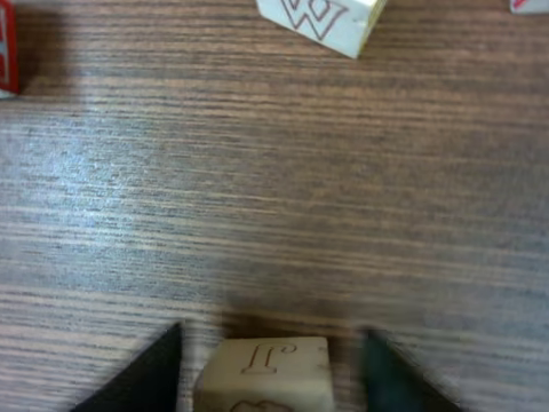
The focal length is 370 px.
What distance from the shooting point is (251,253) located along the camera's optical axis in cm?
10.9

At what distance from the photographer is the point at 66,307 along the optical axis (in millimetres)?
115

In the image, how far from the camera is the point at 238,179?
0.110 m

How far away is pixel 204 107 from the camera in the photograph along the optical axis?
0.111m

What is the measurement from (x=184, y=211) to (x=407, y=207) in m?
0.065

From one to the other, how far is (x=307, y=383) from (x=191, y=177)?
65 millimetres

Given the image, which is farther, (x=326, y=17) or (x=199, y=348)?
(x=199, y=348)

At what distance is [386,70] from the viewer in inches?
4.19

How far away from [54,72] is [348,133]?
0.308ft

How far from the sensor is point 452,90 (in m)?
0.105

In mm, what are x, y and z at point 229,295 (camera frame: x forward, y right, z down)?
(110, -13, 27)

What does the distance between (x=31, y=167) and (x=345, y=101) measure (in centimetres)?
10.0

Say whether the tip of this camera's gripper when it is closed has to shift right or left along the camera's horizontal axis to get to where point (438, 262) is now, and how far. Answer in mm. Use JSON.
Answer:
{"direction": "right", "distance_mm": 47}

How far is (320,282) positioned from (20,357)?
0.320 ft

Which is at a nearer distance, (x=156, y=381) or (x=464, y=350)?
(x=156, y=381)

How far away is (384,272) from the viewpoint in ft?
0.347

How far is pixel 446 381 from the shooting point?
4.09 inches

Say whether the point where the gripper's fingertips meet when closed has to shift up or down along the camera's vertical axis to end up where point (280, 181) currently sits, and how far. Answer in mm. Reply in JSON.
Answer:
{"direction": "up", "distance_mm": 42}

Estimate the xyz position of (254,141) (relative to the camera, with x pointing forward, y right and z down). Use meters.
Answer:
(0.110, -0.006, -0.019)

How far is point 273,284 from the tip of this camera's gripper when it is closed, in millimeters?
18

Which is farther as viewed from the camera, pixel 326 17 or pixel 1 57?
pixel 1 57

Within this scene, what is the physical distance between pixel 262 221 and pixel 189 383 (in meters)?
0.053

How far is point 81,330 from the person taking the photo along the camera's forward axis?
0.114 meters

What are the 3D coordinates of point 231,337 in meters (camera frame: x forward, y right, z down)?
(0.110, -0.013, 0.039)

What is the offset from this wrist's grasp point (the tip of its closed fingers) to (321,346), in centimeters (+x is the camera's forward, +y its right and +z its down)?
(0.5, 1.3, 0.3)
